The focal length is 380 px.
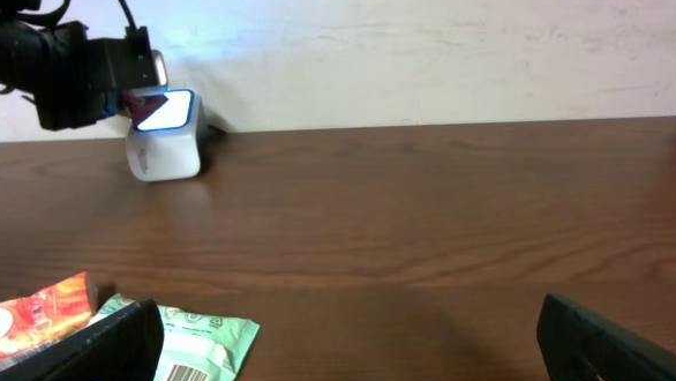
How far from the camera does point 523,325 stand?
0.28 meters

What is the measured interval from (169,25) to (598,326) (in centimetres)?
61.3

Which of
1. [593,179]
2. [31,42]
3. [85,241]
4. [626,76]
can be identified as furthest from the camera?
[626,76]

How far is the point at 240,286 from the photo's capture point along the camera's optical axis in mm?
329

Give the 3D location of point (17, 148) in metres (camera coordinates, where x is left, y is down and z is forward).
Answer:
(0.517, -0.068, 0.609)

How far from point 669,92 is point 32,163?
991 millimetres

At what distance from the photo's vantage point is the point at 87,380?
6.8 centimetres

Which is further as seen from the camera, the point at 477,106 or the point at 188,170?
the point at 477,106

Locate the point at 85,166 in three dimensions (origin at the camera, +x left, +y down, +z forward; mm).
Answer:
(363, -34, 542)

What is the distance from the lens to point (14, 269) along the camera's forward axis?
14.29 inches

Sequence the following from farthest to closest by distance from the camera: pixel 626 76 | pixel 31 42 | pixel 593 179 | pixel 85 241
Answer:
pixel 626 76, pixel 593 179, pixel 85 241, pixel 31 42

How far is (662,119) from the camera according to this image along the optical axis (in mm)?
593

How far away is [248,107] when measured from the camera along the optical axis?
603 mm

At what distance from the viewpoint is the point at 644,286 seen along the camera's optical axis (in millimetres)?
303

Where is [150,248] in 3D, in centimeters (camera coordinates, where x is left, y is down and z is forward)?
(18.9, 5.9, 38.0)

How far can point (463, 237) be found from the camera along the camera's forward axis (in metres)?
0.37

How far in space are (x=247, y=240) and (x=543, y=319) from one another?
0.32 metres

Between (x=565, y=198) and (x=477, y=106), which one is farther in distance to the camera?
(x=477, y=106)

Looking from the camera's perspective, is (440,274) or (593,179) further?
(593,179)

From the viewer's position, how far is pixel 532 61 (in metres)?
0.56

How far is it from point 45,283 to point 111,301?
0.267ft

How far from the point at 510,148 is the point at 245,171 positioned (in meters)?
0.37

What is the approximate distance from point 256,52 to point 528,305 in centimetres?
48.2
